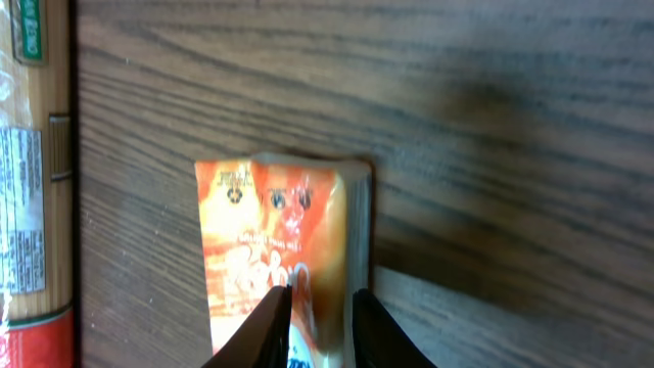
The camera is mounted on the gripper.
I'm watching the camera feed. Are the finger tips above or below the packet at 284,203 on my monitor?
below
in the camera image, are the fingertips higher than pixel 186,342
yes
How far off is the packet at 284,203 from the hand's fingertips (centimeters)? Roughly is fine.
3 cm
